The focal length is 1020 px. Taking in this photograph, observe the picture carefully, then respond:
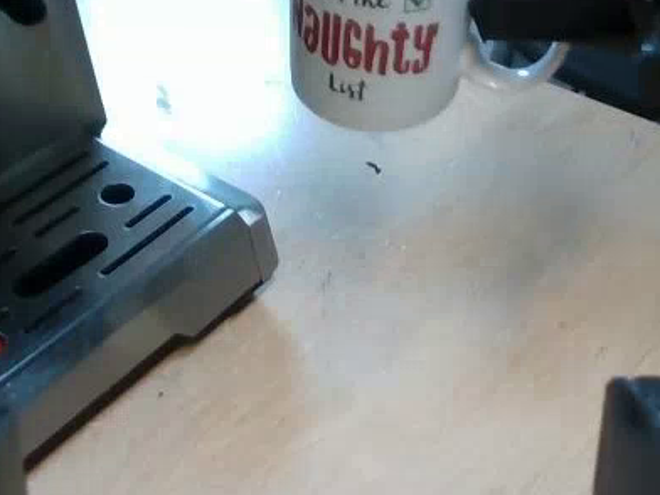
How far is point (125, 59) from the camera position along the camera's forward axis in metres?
0.74

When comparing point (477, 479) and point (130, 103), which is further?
point (130, 103)

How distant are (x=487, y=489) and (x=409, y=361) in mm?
83

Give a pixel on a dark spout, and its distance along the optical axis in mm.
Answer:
(12, 2), 425 mm

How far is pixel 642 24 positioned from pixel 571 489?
21.9cm

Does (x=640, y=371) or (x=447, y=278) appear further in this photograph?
(x=447, y=278)

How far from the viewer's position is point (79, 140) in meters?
0.57

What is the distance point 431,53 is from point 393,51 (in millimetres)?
17

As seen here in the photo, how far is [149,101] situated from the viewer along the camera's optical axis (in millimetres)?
699

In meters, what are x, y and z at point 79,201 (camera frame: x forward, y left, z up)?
(0.527, 0.130, 0.024)

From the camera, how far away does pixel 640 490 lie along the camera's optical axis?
0.356ft

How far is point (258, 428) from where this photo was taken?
49.5 centimetres

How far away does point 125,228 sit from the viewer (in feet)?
1.68

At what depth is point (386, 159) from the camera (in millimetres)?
664

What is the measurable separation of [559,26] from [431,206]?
242 millimetres

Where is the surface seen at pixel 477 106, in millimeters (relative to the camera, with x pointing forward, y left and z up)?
(714, -102, 98)

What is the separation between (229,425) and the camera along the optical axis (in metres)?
0.49
